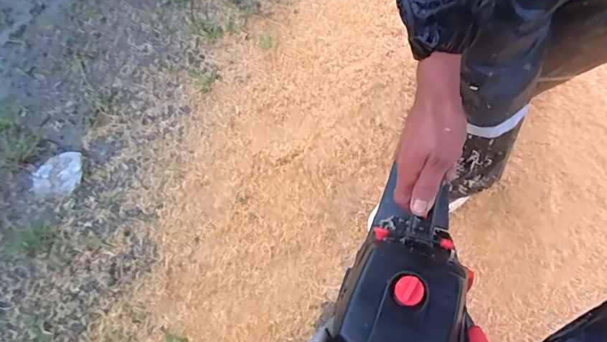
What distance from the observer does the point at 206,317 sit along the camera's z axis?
0.95 m

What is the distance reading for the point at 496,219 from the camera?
0.95m

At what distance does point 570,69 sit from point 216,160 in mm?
845

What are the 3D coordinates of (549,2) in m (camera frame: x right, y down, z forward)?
(0.301, -0.206, 0.506)

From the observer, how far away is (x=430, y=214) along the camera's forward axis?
452 millimetres

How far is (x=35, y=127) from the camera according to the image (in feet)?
4.40

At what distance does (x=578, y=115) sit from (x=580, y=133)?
0.05m

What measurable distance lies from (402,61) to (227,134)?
53.6 cm

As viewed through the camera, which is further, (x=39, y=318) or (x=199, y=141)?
(x=199, y=141)

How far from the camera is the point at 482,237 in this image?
936 millimetres

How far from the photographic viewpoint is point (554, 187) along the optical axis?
3.132ft

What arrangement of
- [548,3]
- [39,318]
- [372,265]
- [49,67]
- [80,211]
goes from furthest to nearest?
1. [49,67]
2. [80,211]
3. [39,318]
4. [548,3]
5. [372,265]

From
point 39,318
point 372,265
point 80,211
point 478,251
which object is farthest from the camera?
point 80,211

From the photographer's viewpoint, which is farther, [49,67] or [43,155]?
[49,67]

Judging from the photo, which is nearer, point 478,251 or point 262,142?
point 478,251

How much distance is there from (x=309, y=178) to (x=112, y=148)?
601mm

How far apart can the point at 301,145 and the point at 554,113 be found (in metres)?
0.70

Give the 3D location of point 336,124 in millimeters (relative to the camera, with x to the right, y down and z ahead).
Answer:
(88, -123, 1118)

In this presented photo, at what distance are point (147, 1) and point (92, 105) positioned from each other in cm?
50.1

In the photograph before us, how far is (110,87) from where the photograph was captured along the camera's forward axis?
138.0 centimetres

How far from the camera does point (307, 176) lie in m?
1.07

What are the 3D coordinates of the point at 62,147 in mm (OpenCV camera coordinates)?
(-702, -68, 1280)

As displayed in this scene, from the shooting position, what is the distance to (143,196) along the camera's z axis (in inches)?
45.42
